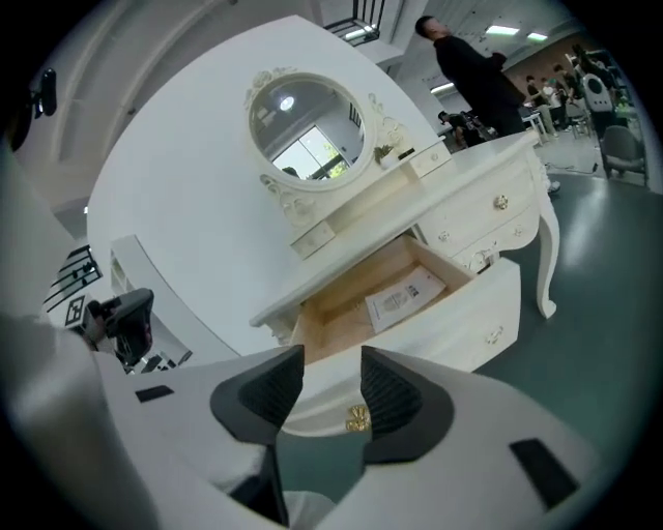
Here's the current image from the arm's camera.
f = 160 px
Seen from the camera, the spot at 349,140 lies at a depth of 432.1 cm.
Seen from the camera, the spot at 299,254 lies at a depth of 62.1 cm.
Seen from the camera, the spot at 437,267 lies at a depth of 23.8 cm.
Seen from the camera, the spot at 265,230 lies at a depth of 73.6 cm.
Seen from the camera, the spot at 377,361 lies at a depth of 7.9 cm.
Seen from the camera, the spot at 236,308 lies at a depth of 93.7 cm.
The spot at 377,361 and the spot at 284,285 sit about 42.8 cm from each other.
The distance from the camera to the spot at 284,285 is 46.9 cm.
